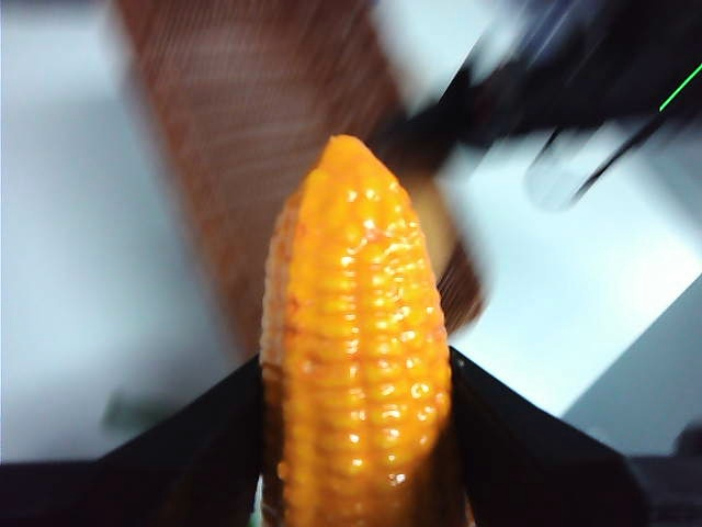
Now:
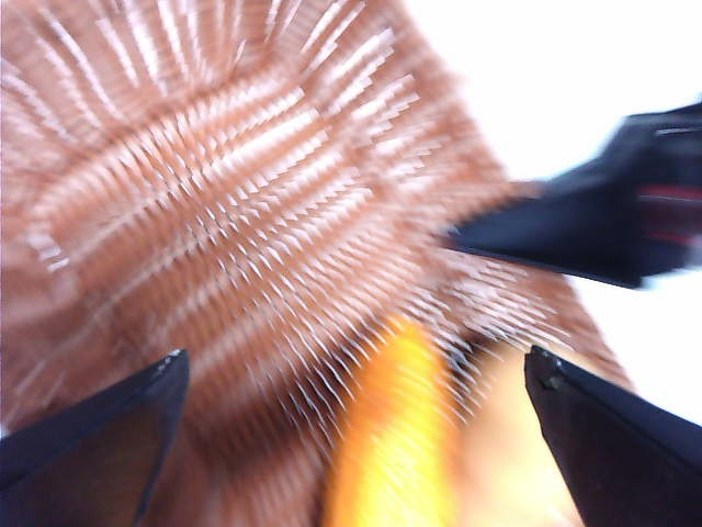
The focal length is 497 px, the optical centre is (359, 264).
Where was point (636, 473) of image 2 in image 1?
on the gripper
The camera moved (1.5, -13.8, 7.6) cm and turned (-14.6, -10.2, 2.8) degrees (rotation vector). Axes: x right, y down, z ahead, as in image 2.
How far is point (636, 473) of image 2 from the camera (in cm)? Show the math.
Same point in image 1: it moves with the camera, so can't triangulate
Estimated depth ≈ 5.5 cm
